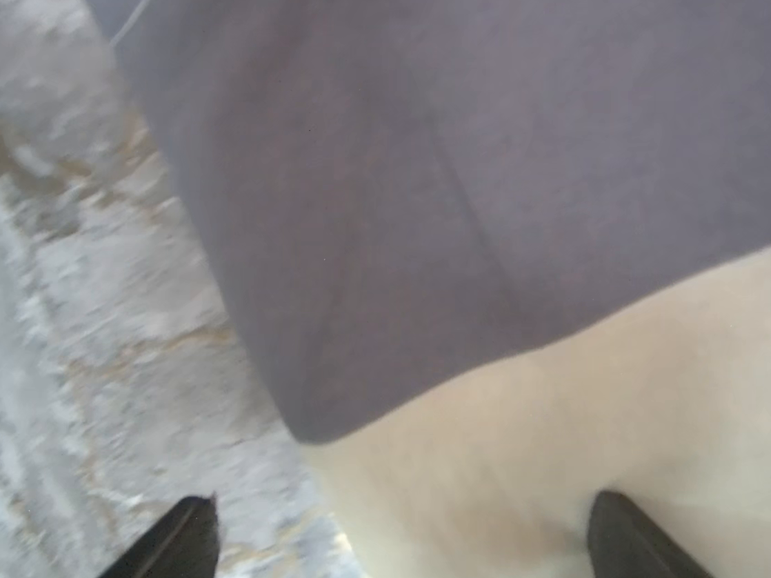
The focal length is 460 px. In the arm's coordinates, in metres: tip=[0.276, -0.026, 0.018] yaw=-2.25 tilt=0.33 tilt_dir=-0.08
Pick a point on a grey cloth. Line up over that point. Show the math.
Grey cloth: pixel (596, 67)
Where the gripper would land: (425, 493)
Offset right in the picture ~ 0.029 m
Offset up in the picture ~ 0.083 m
Picture right, in the arm's axes = (cos(yaw), sin(yaw)) = (cos(-2.25), sin(-2.25)) = (-0.628, -0.778)
Picture up, in the arm's axes = (-sin(yaw), cos(yaw)) = (0.778, -0.628)
Move = offset right * picture right + offset up * picture up = 0.029 * (-0.628, -0.778) + 0.083 * (0.778, -0.628) = (0.046, -0.075) m
Target = tip + move = (0.276, -0.026) + (0.046, -0.075) = (0.322, -0.101) m
Length of the move = sqrt(0.046**2 + (-0.075)**2) = 0.088 m
Lined up already (within 0.02 m)? 0.088 >= 0.02, so no
